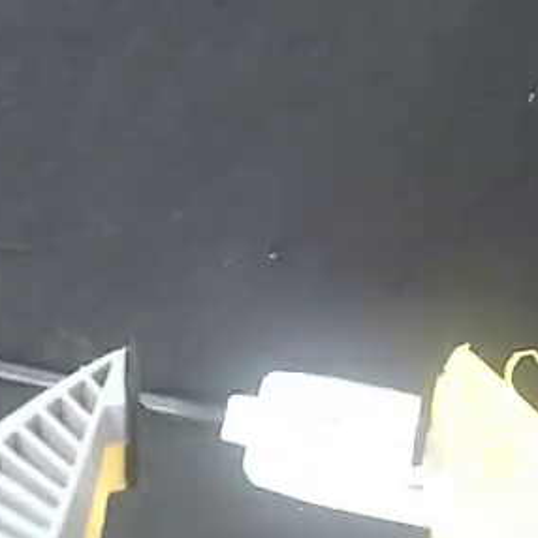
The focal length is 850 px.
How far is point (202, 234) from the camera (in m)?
0.227
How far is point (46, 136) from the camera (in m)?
0.227
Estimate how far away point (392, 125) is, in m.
0.235
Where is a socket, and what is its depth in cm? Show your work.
Position in the image: (326, 435)
Edges: (322, 506), (347, 380)
Size in the image = sqrt((347 - 322)^2 + (506 - 380)^2) = 128 px
Real size: about 3.0 cm
Distance = focal length * real size / size in the image = 850 * 3.0 / 128 = 19.9 cm
